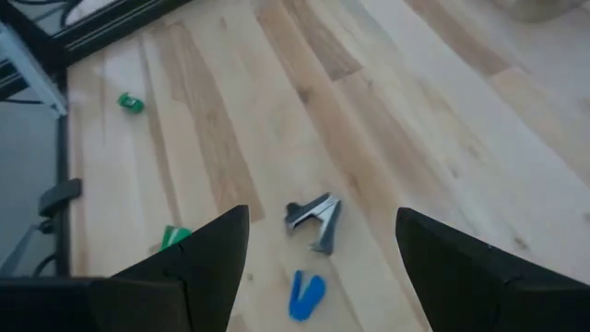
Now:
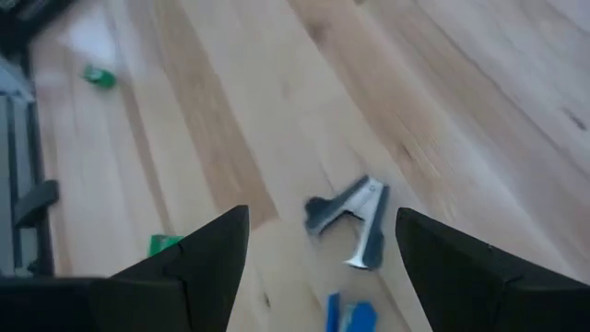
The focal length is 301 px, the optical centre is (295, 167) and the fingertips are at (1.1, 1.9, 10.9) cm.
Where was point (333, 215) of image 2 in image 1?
[303, 216]
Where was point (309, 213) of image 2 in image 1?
[288, 212]
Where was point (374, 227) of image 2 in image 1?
[329, 227]
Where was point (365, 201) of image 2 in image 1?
[325, 209]
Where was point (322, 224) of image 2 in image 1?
[296, 221]
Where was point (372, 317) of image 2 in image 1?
[322, 286]
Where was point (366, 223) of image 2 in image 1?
[324, 224]
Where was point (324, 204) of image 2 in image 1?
[298, 208]
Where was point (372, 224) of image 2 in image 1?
[328, 225]
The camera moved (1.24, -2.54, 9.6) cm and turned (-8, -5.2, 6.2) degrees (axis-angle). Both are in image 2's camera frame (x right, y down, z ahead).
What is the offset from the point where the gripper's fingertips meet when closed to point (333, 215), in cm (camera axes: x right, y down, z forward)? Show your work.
Match in image 1: (303, 216)
Lens distortion: small
Corrected for the turn = (303, 216) rotated by (8, 5.2, -6.2) degrees = (333, 171)
Shift in y = 171 − 215 = -44 px
Pixels from centre = 171 − 167 = 4 px
Depth = (focal length × move down − pixels from centre × move ahead) ÷ shift = (301 × (-2.54) − 4 × 9.6) ÷ (-44) = (-764.54 − 38.4) ÷ (-44) = -802.94 ÷ (-44) = 18.2 cm
Right of the camera = (x − centre x) × depth ÷ focal length = (333 − 295) × 18.2 ÷ 301 = 2.3 cm
Down from the camera = (y − centre y) × depth ÷ focal length = (215 − 167) × 18.2 ÷ 301 = 2.9 cm
Offset = (right, down, depth) − fingertips = (2.3, 2.9, 18.2) − (1.1, 1.9, 10.9) = (1.2, 1.0, 7.3) cm
Between the fingers? no
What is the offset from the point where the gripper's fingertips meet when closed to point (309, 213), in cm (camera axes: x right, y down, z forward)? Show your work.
Match in image 1: (288, 212)
Lens distortion: small
Corrected for the turn = (288, 212) rotated by (8, 5.2, -6.2) degrees = (318, 169)
Shift in y = 169 − 213 = -44 px
Pixels from centre = 169 − 167 = 2 px
Depth = (focal length × move down − pixels from centre × move ahead) ÷ shift = (301 × (-2.54) − 2 × 9.6) ÷ (-44) = (-764.54 − 19.2) ÷ (-44) = -783.74 ÷ (-44) = 17.8 cm
Right of the camera = (x − centre x) × depth ÷ focal length = (309 − 295) × 17.8 ÷ 301 = 0.8 cm
Down from the camera = (y − centre y) × depth ÷ focal length = (213 − 167) × 17.8 ÷ 301 = 2.7 cm
Offset = (right, down, depth) − fingertips = (0.8, 2.7, 17.8) − (1.1, 1.9, 10.9) = (-0.3, 0.8, 6.9) cm
Between the fingers? no
